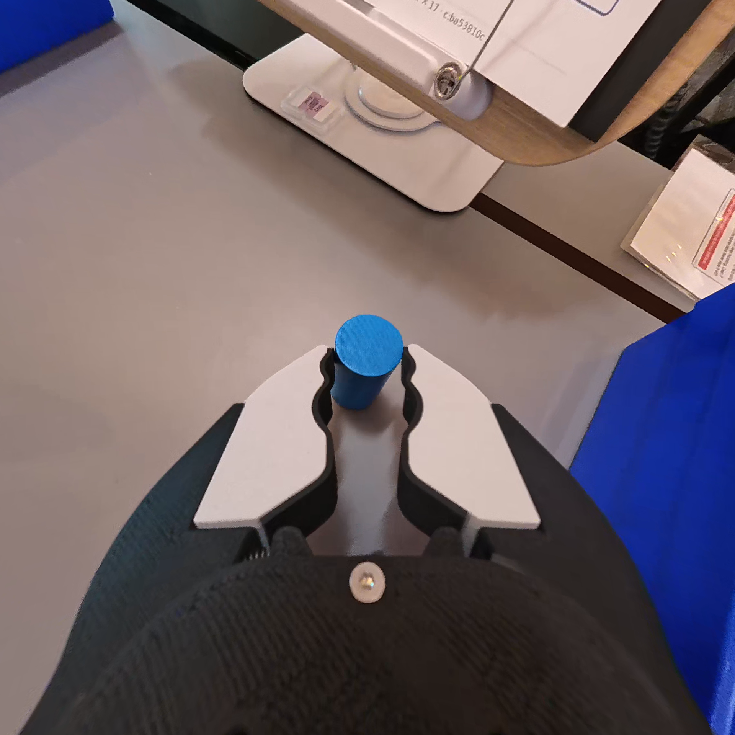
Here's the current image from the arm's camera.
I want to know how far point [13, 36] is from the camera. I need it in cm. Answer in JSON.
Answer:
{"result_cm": 23.1}
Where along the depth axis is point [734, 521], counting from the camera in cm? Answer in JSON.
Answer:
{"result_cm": 8.9}
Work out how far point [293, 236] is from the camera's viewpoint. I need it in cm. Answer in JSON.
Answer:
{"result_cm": 22.1}
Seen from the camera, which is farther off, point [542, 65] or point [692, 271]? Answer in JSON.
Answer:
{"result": "point [692, 271]"}
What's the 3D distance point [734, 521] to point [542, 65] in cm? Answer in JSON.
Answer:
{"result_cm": 17.0}
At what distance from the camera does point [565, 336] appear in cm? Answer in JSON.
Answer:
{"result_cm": 22.1}
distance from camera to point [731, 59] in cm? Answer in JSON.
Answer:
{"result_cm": 103.1}
